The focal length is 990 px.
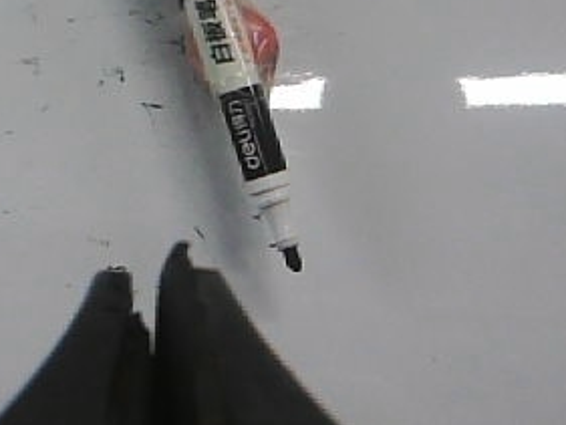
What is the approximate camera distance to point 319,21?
0.33 metres

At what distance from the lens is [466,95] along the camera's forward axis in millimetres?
334

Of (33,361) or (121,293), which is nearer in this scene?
(121,293)

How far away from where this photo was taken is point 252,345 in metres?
0.10

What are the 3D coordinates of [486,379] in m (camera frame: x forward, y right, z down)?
(0.339, 0.065, 0.053)

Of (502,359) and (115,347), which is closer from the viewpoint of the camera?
(115,347)

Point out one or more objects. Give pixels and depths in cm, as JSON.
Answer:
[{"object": "black-and-white marker", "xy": [220, 61], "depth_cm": 30.0}]

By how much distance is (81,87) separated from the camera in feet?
1.06

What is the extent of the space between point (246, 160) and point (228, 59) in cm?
3.1

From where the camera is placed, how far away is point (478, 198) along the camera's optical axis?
0.34 metres

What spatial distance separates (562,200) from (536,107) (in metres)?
0.03

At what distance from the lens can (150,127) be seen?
1.066ft

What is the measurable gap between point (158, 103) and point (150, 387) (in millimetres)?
217

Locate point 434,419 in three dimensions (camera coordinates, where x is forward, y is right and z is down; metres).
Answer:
(0.338, 0.048, 0.066)

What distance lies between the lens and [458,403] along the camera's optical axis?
0.34 meters

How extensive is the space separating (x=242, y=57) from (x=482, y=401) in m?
0.14

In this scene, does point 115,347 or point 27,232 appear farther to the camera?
point 27,232

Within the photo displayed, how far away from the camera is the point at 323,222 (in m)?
0.33
